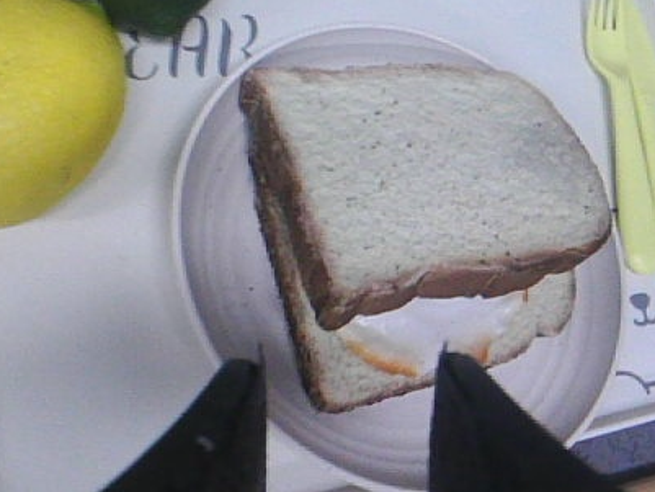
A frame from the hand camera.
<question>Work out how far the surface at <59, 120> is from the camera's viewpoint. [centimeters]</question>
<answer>Estimated at 25.1 cm.</answer>
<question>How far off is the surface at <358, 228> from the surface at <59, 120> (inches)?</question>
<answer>roughly 4.1 in</answer>
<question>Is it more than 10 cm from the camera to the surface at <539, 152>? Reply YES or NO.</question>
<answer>YES.</answer>
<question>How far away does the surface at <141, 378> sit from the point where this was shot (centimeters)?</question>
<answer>I'd estimate 29.3 cm.</answer>
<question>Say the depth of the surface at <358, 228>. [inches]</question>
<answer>That's 11.1 in.</answer>
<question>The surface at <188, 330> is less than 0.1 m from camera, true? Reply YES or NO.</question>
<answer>NO.</answer>
